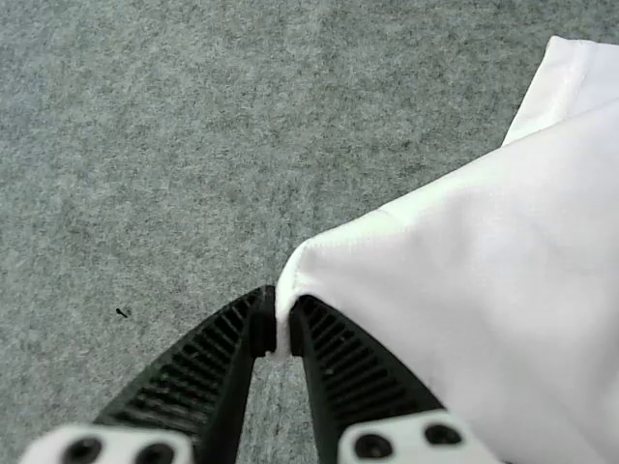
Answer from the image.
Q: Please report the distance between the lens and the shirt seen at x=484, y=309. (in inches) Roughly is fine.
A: 6 inches
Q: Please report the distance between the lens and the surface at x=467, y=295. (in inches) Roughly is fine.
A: 6 inches
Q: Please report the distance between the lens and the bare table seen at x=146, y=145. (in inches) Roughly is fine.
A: 10 inches
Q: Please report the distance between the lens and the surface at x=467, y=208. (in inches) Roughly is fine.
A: 6 inches
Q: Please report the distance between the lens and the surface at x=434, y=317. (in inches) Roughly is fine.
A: 6 inches
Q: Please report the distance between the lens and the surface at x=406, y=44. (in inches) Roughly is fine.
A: 9 inches
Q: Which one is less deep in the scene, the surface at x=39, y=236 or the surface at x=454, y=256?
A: The surface at x=454, y=256
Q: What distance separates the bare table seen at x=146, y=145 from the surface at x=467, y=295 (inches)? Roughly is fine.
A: 8 inches
